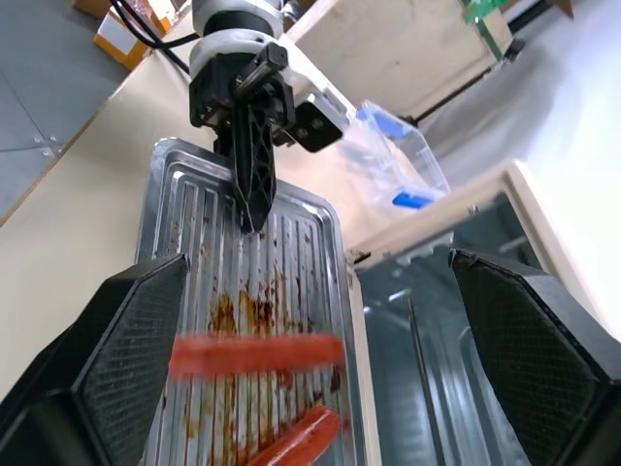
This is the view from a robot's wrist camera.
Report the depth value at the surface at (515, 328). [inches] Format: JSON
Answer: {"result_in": 2.8}
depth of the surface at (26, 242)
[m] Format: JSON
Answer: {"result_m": 0.190}
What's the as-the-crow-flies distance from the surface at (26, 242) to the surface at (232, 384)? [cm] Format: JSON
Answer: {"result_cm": 12.9}
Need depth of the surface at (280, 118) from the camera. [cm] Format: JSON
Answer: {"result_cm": 24.7}
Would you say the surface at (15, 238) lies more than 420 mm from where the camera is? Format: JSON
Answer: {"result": false}
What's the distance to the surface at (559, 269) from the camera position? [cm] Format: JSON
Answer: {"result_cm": 23.3}
